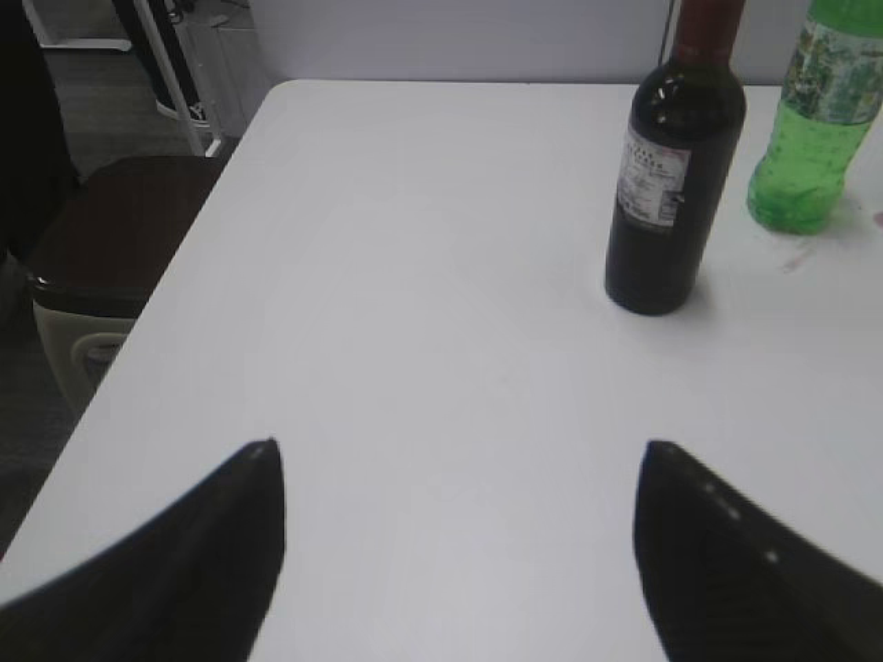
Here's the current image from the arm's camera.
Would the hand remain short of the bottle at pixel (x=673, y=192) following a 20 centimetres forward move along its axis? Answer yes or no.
Yes
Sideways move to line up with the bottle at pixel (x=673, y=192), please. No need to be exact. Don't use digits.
Right: twelve centimetres
